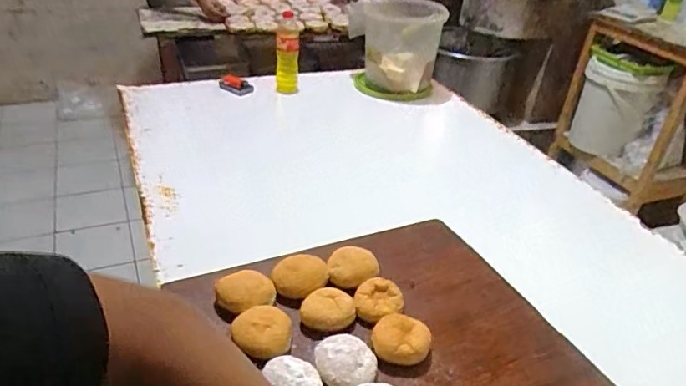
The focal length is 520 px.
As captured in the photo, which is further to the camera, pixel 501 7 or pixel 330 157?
pixel 501 7

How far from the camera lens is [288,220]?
192.6 centimetres

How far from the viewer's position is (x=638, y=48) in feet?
7.074

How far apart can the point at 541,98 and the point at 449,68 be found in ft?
1.568

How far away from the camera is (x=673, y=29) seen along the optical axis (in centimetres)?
217.3

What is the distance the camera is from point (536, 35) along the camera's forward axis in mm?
2362

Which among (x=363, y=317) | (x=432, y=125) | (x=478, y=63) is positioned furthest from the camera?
(x=478, y=63)

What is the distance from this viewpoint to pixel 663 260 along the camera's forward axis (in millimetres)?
1076

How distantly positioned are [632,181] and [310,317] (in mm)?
1975

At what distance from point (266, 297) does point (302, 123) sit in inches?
40.74

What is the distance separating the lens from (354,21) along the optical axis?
1742 millimetres

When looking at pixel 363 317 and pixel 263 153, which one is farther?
pixel 263 153

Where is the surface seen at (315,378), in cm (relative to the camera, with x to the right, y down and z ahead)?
(-3.8, 25.0, 68.1)

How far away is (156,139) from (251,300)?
1.008 metres

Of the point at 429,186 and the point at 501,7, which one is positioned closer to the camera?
the point at 429,186

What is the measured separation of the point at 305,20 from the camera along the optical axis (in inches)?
86.96

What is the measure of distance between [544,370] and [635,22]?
6.491ft

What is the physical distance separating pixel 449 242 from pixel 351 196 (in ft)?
3.038

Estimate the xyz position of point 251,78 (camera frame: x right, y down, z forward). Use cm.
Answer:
(-27.4, -33.8, 159.1)

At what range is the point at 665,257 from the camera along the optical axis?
107.6 cm

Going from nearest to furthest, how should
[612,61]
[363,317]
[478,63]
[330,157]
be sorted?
[363,317]
[330,157]
[612,61]
[478,63]

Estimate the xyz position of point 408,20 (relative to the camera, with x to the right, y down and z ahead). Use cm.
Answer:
(19.2, -50.7, 159.6)

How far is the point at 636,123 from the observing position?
224.9 centimetres
